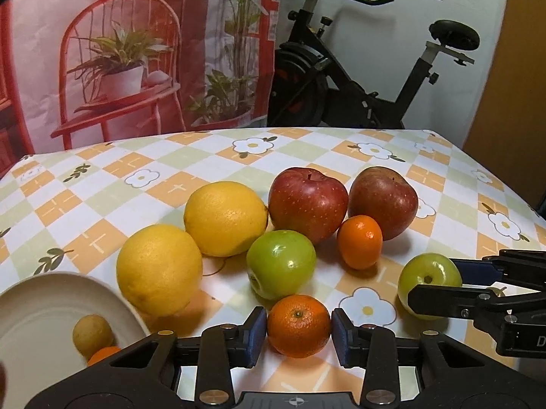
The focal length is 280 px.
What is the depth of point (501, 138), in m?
0.63
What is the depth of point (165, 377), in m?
0.07
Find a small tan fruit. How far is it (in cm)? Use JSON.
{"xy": [92, 333], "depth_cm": 12.8}
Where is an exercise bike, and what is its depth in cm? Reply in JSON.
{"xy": [341, 86], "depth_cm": 109.6}
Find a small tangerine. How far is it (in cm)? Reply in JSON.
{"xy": [298, 324], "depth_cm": 14.3}
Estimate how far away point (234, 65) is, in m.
0.93
